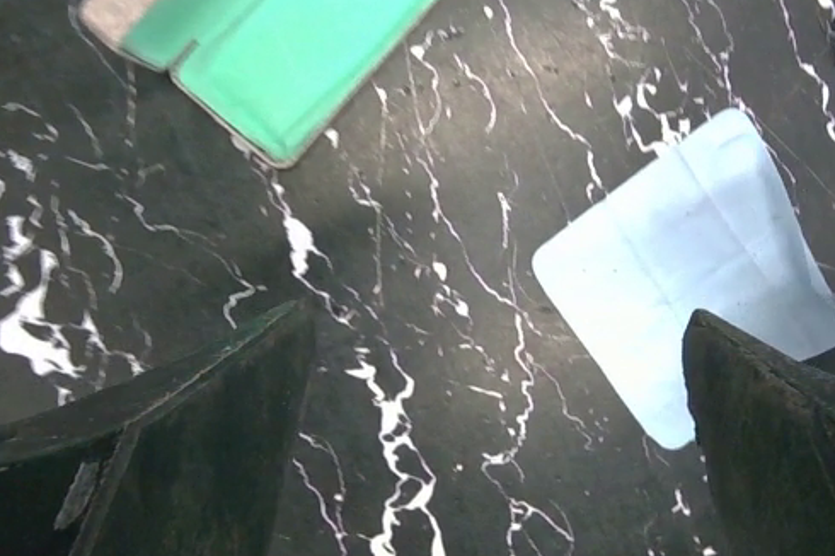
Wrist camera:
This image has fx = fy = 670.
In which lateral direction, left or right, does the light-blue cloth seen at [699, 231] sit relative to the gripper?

Right

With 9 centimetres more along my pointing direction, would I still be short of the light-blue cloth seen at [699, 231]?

Yep

